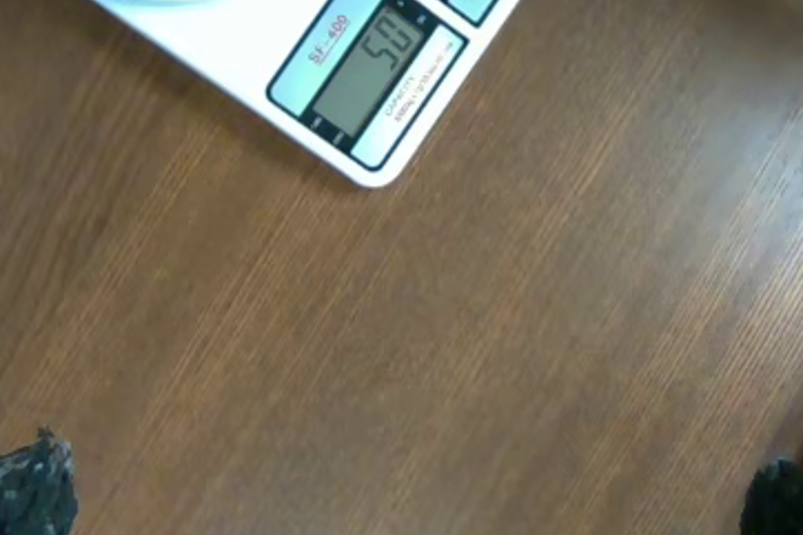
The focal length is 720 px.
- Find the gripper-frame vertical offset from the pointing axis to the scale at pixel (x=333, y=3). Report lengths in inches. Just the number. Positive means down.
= -1.2
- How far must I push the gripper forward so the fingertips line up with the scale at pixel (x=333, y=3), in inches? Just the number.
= 9.0
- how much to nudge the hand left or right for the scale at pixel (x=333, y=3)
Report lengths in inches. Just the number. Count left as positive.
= 1.4
